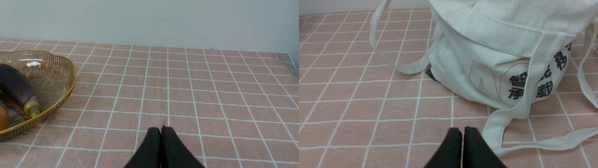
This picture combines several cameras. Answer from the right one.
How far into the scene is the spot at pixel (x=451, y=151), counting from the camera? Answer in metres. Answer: 0.090
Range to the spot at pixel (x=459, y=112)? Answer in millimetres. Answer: 315
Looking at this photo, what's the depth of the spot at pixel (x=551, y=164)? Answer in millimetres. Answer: 248
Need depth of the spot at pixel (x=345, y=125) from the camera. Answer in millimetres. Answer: 311
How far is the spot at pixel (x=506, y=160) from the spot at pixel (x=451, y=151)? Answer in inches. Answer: 7.3
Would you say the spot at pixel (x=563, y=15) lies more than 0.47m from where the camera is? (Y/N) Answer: N
